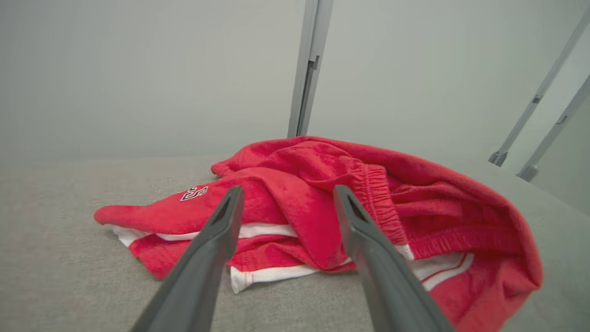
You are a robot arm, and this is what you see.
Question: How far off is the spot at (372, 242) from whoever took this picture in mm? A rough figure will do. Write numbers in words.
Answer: Seventy-four millimetres

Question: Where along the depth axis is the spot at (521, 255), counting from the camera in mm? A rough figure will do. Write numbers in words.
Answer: One hundred thirty-nine millimetres

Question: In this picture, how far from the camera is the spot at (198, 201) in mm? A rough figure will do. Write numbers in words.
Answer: Two hundred three millimetres

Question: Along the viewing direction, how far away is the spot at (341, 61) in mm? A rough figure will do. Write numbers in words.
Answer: Five hundred ninety-one millimetres

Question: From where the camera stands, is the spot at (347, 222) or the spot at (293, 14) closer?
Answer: The spot at (347, 222)

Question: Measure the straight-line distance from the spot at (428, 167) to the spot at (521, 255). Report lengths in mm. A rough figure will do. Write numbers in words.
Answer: Eighty millimetres

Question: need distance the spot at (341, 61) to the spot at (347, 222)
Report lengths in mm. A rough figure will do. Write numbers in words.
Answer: Five hundred ninety millimetres

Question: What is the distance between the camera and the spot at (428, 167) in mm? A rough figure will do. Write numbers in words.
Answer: One hundred eighty-two millimetres

